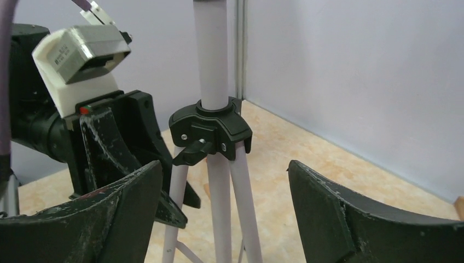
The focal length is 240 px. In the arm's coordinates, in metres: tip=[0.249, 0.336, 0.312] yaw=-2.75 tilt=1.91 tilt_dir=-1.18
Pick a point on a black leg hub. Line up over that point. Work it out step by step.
Black leg hub: pixel (207, 131)
Going straight down, the gripper lands: below the picture
Gap right in the picture ≈ -0.012 m
Gap up in the picture ≈ 0.022 m
Picture right, in the arm's axes = (cos(yaw), sin(yaw)) = (cos(-2.75), sin(-2.75)) = (-0.924, -0.382)
Picture up, in the arm's axes = (-sin(yaw), cos(yaw)) = (0.382, -0.924)
Move = gap right · picture right + gap up · picture up = -0.012 · (-0.924, -0.382) + 0.022 · (0.382, -0.924) = (0.019, -0.016) m
Target = tip + move = (0.249, 0.336) + (0.019, -0.016) = (0.268, 0.320) m
Distance to move = √(0.019² + (-0.016)²) = 0.025 m
Lined up before the move (within 0.02 m)? 0.025 ≥ 0.02, so no
